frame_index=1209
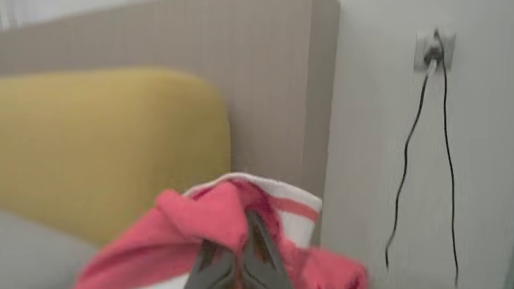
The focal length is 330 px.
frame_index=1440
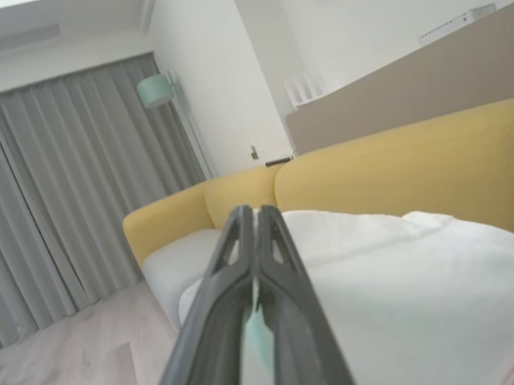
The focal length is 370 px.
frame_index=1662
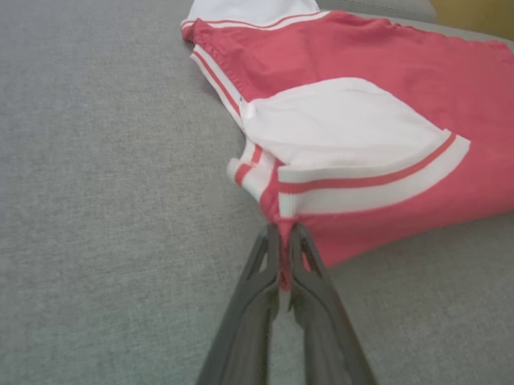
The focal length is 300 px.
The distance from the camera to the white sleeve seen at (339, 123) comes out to seventeen centimetres.
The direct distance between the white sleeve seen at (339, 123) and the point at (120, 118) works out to thirteen centimetres.
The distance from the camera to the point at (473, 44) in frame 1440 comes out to ninety-six centimetres.
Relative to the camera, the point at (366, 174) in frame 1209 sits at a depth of one hundred three centimetres.
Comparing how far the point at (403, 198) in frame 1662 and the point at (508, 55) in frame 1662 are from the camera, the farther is the point at (508, 55) in frame 1662.
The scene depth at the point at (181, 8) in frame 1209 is ninety-two centimetres.
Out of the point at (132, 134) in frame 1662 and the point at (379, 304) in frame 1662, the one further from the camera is the point at (132, 134) in frame 1662.
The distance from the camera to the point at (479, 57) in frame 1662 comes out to thirty-three centimetres.
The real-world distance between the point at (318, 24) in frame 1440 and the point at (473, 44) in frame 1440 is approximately one hundred one centimetres.
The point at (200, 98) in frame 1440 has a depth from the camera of two hundred ninety-one centimetres.
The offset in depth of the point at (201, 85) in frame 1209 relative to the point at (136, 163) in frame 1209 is fifteen centimetres.
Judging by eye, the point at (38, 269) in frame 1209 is forty-six centimetres from the camera.
